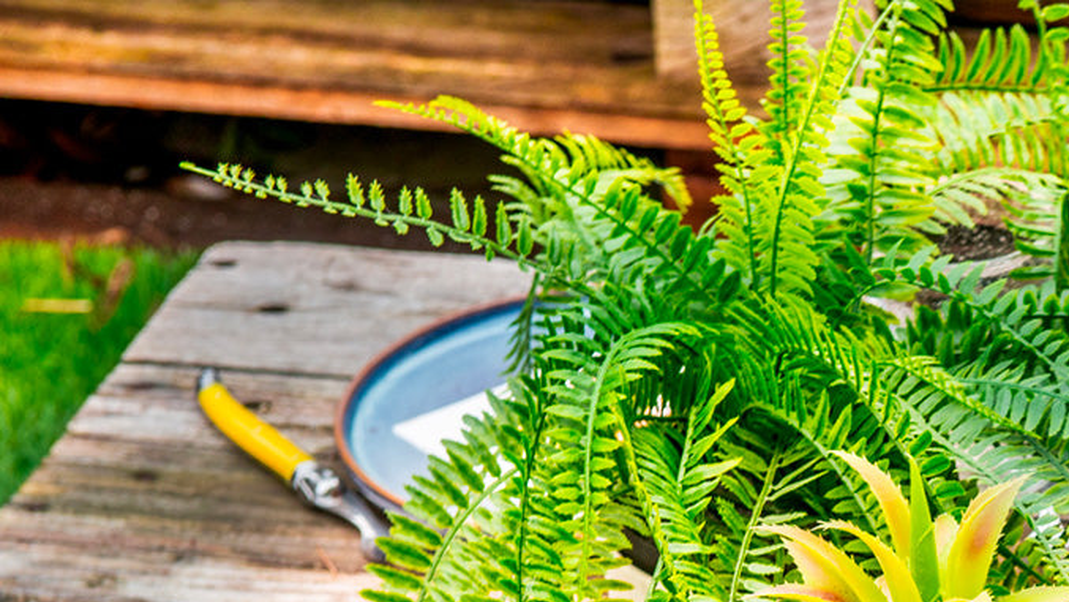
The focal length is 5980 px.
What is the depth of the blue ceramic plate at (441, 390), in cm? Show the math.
Endpoints: (522, 301), (358, 489)
Actual span: about 13.3 cm
Span in pixels = sqrt((522 - 358)^2 + (489 - 301)^2) = 249 px
Distance = focal length * actual span / span in pixels = 5980 * 13.3 / 249 = 319.4 cm
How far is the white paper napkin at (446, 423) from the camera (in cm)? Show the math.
Endpoints: (392, 432), (488, 395)
Actual span: about 5.4 cm
Span in pixels = sqrt((488 - 392)^2 + (432 - 395)^2) = 103 px
Distance = focal length * actual span / span in pixels = 5980 * 5.4 / 103 = 313.5 cm
